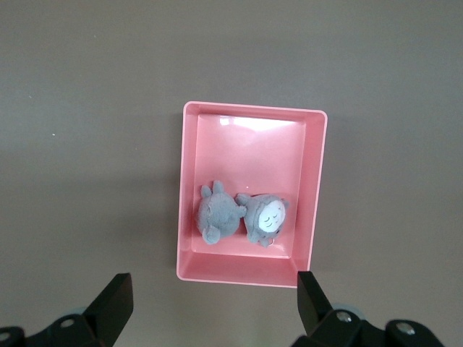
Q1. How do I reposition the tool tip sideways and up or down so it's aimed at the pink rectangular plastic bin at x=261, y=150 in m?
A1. Right by 0.072m, up by 0.062m

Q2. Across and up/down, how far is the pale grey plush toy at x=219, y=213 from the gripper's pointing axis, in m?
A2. Left by 0.012m, down by 0.055m

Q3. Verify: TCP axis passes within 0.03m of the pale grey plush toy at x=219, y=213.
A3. No

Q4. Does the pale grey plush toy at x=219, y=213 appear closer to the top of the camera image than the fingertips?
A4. Yes

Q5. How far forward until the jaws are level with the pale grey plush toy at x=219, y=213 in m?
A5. Around 0.358m

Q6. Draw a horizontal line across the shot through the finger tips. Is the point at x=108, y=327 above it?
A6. No

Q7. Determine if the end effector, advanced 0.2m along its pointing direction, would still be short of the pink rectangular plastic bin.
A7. Yes

